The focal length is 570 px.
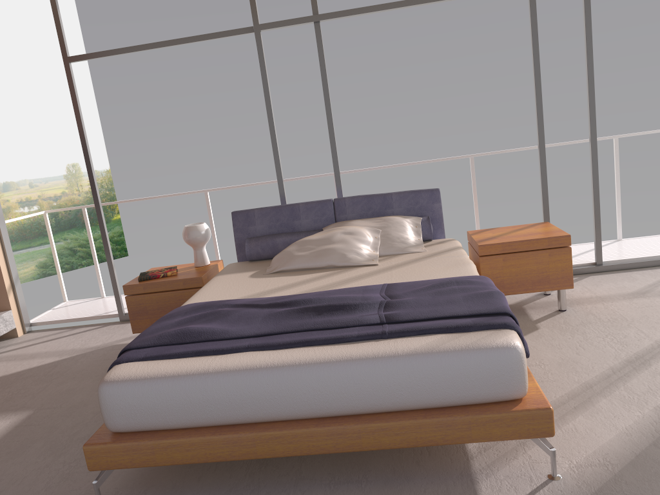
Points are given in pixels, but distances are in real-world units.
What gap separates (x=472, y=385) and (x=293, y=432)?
749 millimetres

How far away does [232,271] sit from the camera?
4.27 m

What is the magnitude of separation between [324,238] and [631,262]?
2729mm

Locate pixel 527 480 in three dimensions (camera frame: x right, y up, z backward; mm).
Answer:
(794, -937, -2297)

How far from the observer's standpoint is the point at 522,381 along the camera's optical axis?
228cm

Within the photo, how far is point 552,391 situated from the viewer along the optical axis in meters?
2.98

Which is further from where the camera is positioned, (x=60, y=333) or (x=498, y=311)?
(x=60, y=333)

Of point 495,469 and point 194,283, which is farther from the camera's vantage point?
point 194,283

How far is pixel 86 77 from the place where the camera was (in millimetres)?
22313

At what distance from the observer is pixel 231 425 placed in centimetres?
245

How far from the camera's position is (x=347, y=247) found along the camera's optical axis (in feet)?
13.0

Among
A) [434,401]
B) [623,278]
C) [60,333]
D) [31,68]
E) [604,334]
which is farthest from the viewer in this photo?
[31,68]

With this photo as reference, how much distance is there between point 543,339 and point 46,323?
14.8 feet

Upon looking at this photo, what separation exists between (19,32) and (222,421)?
2272cm

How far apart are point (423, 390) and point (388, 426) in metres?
0.20

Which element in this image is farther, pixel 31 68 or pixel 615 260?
pixel 31 68

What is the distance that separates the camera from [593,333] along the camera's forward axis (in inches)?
143

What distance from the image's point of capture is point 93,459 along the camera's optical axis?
2459 millimetres

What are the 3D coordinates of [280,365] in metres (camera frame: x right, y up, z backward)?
(-0.20, -0.49, -2.37)

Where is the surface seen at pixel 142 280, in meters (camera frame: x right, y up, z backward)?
(-1.43, -0.25, -4.36)

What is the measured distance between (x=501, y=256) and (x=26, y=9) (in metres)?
22.4

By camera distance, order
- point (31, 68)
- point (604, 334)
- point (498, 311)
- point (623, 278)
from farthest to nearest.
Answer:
1. point (31, 68)
2. point (623, 278)
3. point (604, 334)
4. point (498, 311)

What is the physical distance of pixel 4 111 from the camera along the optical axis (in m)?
20.3
